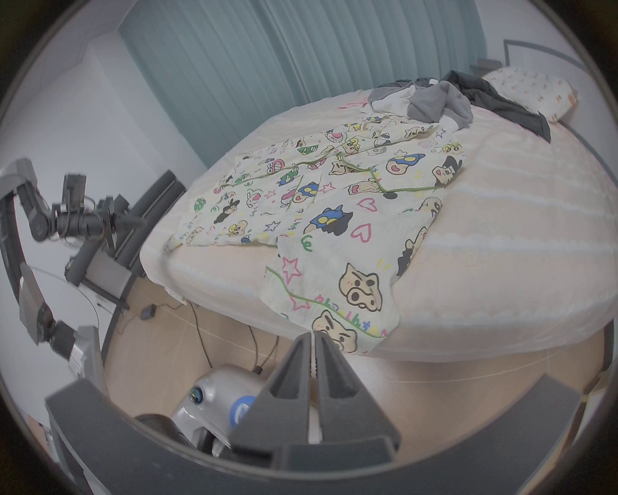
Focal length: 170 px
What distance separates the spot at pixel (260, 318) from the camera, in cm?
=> 23.4 centimeters
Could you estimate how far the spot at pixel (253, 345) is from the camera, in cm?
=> 58.1 centimeters
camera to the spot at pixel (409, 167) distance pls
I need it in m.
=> 0.180 meters
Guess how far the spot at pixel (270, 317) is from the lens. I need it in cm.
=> 21.3 centimeters
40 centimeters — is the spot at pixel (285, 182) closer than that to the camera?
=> Yes
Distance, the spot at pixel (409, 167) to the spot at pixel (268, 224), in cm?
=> 21.1 centimeters
